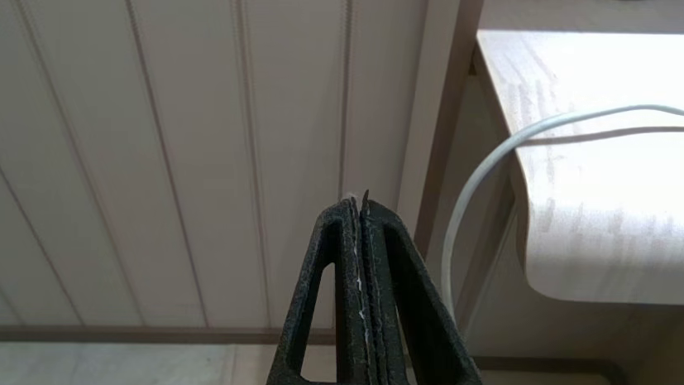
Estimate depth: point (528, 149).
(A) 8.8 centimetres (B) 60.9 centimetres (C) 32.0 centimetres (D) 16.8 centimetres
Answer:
C
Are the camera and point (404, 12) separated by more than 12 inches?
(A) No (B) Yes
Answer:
B
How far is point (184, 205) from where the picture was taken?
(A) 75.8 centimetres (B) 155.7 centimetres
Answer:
A
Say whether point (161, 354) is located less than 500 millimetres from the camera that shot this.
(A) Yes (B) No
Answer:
B
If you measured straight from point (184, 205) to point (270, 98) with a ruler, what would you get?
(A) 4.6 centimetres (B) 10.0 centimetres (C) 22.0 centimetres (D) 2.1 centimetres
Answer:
C
